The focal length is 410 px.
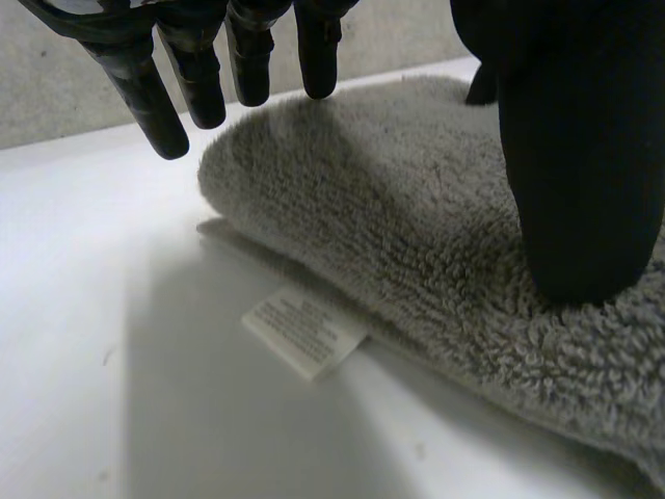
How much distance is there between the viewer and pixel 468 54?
74.8cm

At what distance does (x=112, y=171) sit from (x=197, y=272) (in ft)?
0.705

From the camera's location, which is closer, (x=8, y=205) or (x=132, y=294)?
(x=132, y=294)

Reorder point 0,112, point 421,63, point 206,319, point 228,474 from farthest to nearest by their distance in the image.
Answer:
point 421,63 > point 0,112 > point 206,319 > point 228,474

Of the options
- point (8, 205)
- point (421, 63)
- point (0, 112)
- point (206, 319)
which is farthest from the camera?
point (421, 63)

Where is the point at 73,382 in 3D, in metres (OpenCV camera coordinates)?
(-0.114, 0.057, 0.178)

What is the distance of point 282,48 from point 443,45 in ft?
0.981

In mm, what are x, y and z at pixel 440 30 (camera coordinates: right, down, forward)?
(186, -388, 707)

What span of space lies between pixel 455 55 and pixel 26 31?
2.134ft

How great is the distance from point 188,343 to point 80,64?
0.505 m

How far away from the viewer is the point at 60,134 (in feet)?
1.786

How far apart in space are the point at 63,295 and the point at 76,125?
16.82 inches

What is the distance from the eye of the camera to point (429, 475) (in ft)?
0.470

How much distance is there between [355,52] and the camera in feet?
2.174

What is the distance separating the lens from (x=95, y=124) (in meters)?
0.556

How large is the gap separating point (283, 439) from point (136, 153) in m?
0.372

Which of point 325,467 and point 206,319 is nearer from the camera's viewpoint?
point 325,467

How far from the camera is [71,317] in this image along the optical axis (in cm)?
20.9

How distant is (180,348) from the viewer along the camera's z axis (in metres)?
0.192

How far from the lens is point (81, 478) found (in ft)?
0.476

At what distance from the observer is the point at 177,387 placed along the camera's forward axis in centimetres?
17.6

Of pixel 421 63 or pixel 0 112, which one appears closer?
pixel 0 112

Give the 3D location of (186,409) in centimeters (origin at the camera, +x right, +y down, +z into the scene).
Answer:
(-6.1, 6.5, 16.8)
